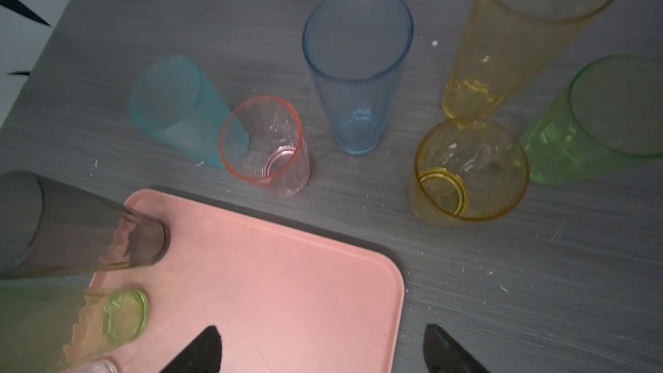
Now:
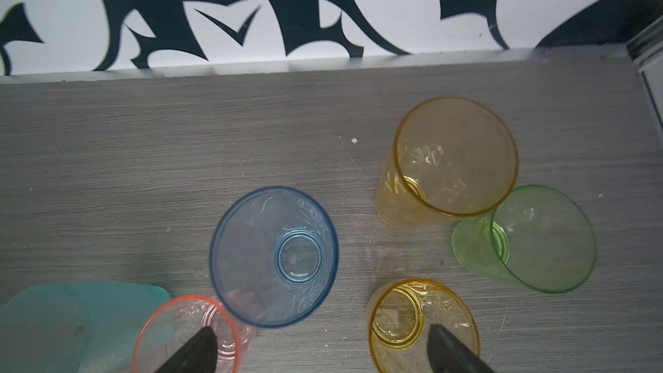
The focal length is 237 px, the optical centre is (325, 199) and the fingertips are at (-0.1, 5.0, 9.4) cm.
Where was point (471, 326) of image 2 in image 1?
[522, 170]
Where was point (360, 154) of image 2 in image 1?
[437, 56]
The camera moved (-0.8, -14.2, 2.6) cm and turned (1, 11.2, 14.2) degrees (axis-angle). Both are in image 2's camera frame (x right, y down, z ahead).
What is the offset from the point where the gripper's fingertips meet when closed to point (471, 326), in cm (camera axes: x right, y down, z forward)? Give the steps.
Same point in image 1: (522, 170)
Lens distortion: small
With the camera's turn undone = (522, 170) rotated by (-1, -11.2, -14.2) degrees = (443, 141)
Disparity in y = 141 − 326 = -185 px
Pixels from centre = 141 − 199 = -58 px
Depth = (focal length × move down − pixels from centre × move ahead) ÷ disparity = (237 × (-14.2) − (-58) × 2.6) ÷ (-185) = (-3365.4 − (-150.8)) ÷ (-185) = -3214.6 ÷ (-185) = 17.4 cm
Right of the camera ≈ 10.8 cm
Down from the camera ≈ 8.8 cm
From the fingertips = (right, down, depth) − fingertips = (10.8, 8.8, 17.4) − (-0.1, 5.0, 9.4) = (10.9, 3.8, 8.0) cm
Is that point where the fingertips would close? no
